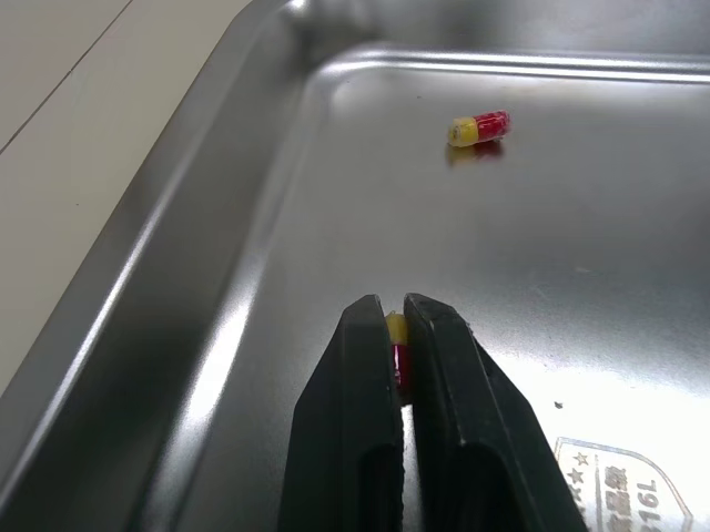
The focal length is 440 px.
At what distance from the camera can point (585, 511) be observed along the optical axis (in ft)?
0.270

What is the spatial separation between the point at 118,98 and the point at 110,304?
121 mm

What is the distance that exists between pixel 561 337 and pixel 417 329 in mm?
41

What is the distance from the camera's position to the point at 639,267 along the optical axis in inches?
4.29

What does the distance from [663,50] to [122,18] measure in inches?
9.09

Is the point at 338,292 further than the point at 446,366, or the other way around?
the point at 338,292

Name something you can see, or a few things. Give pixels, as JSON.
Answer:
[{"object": "red-yellow capsule", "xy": [395, 338]}]

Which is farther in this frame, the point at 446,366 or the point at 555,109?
the point at 555,109

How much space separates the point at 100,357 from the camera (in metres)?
0.088

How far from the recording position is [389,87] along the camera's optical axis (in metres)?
0.157

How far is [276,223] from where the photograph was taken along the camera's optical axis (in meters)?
0.128

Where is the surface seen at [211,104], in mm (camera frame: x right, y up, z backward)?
(-43, 47, -126)

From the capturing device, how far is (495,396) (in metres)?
0.066

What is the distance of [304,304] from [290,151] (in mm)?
57

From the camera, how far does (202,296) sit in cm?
11.1

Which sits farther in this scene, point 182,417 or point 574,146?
point 574,146

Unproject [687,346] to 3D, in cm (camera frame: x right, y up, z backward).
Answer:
(7.4, -1.8, -9.8)

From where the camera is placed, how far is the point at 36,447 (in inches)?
3.04
